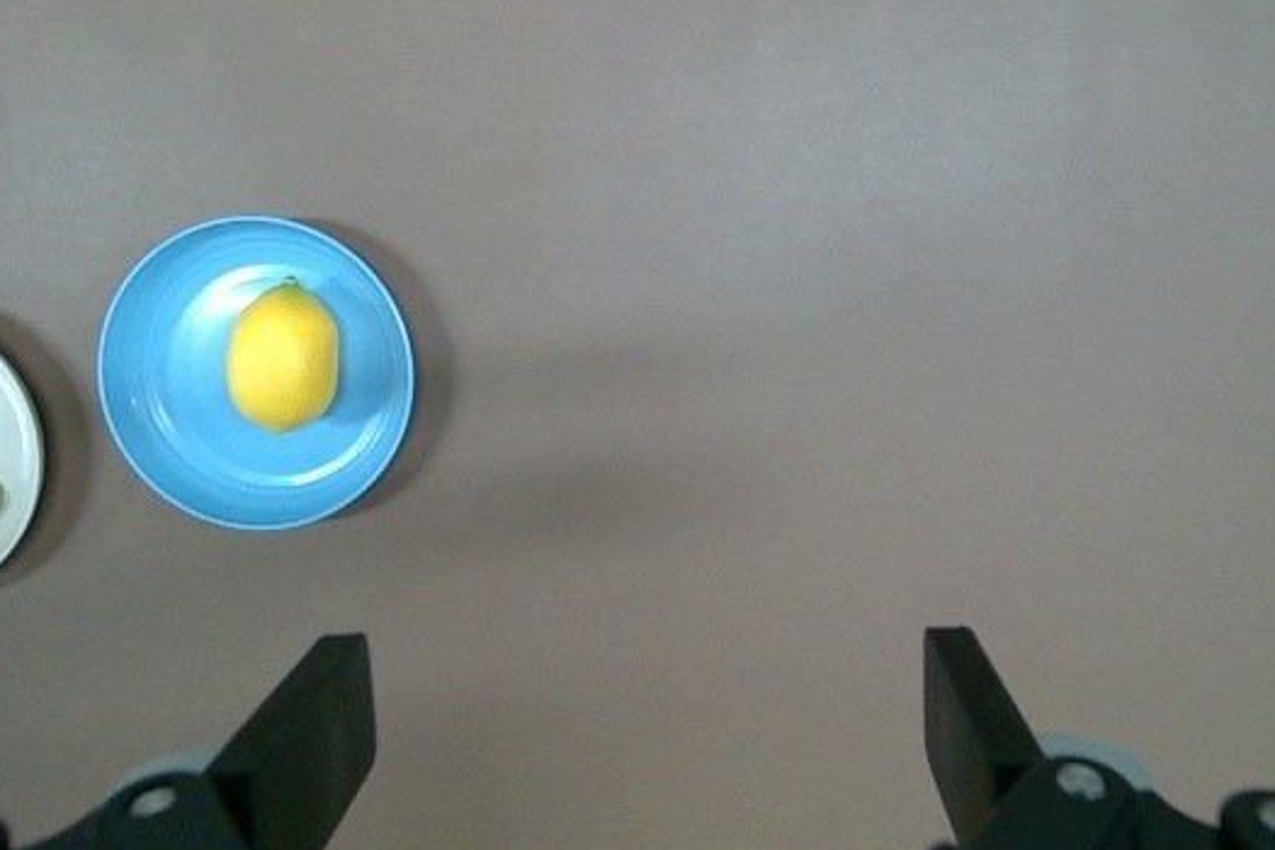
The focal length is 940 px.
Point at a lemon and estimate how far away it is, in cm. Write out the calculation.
Location: (282, 355)
Edge pixels: (282, 282), (282, 431)
Span in pixels = 431 - 282 = 149 px
Actual span ≈ 8.9 cm
Distance = focal length · actual span / span in pixels = 940 · 8.9 / 149 = 56.1 cm
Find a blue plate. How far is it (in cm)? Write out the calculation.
Location: (234, 472)
Edge pixels: (98, 372), (414, 372)
Span in pixels = 414 - 98 = 316 px
Actual span ≈ 20.1 cm
Distance = focal length · actual span / span in pixels = 940 · 20.1 / 316 = 59.8 cm
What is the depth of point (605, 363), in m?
0.609
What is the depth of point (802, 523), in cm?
61.5
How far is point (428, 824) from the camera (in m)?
0.633
